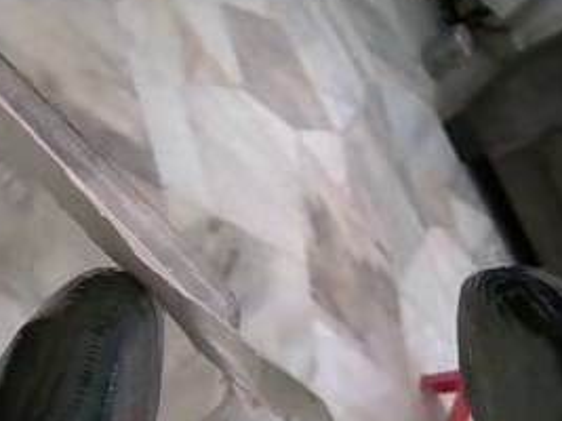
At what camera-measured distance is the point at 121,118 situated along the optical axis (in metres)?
1.200

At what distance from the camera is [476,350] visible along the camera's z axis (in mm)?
98

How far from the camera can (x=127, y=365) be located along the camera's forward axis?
0.078m

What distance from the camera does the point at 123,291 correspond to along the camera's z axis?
0.301 feet

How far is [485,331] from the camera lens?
0.310ft

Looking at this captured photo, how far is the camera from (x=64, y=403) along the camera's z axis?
0.067 metres

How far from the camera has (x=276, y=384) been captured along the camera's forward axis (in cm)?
13.2

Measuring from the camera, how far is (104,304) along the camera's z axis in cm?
8.5
